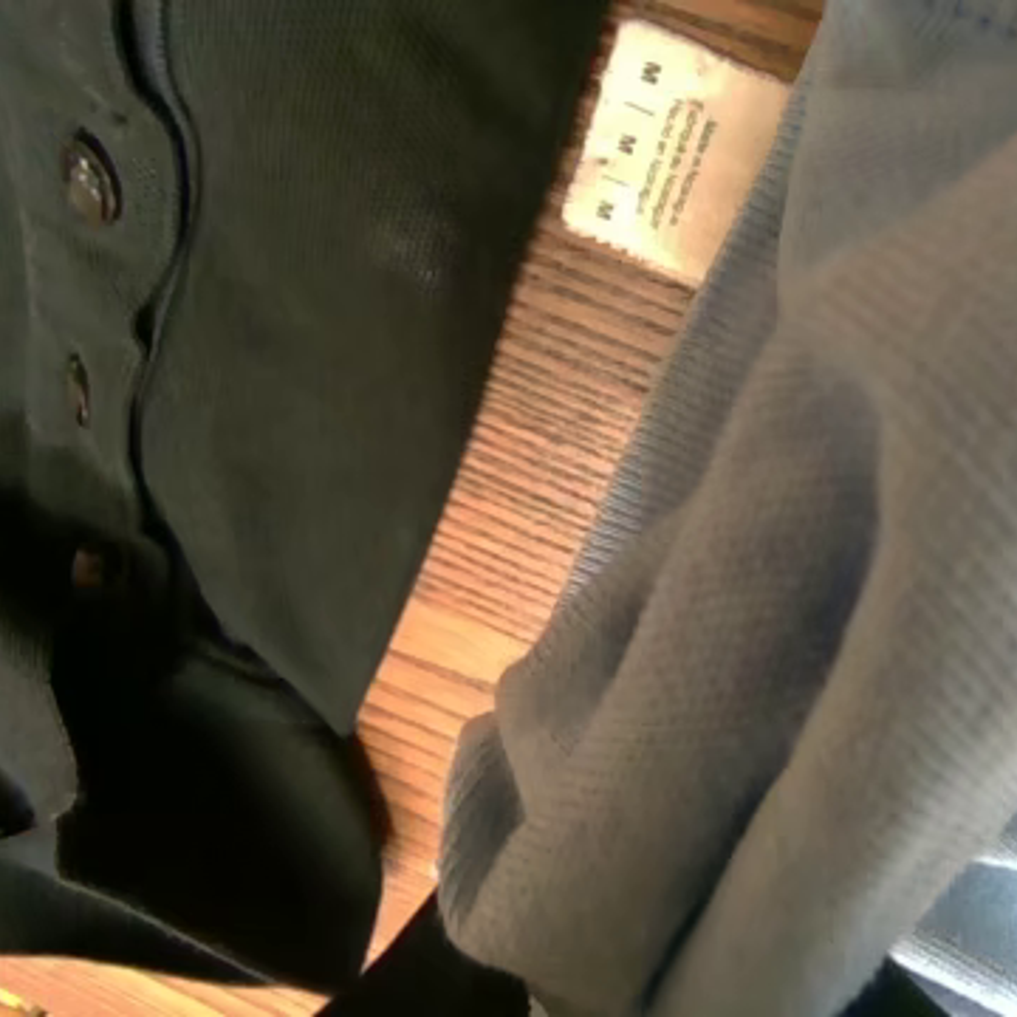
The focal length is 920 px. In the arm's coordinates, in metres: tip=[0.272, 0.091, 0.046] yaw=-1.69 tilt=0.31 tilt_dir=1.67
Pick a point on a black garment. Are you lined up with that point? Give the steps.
Black garment: at (137, 224)
Going straight down, the gripper lands at: (730, 606)
Offset right in the picture: about -0.082 m
Offset up in the picture: about 0.049 m
Picture right, in the arm's axes = (cos(yaw), sin(yaw)) = (cos(-1.69), sin(-1.69)) = (-0.119, -0.993)
Picture up, in the arm's axes = (-sin(yaw), cos(yaw)) = (0.993, -0.119)
Move = offset right * picture right + offset up * picture up = -0.082 * (-0.119, -0.993) + 0.049 * (0.993, -0.119) = (0.058, 0.076) m
Target = tip + move = (0.272, 0.091) + (0.058, 0.076) = (0.330, 0.167) m
Length of the move = sqrt(0.058^2 + 0.076^2) = 0.096 m
Lined up (within 0.02 m)? 0.096 >= 0.02, so no
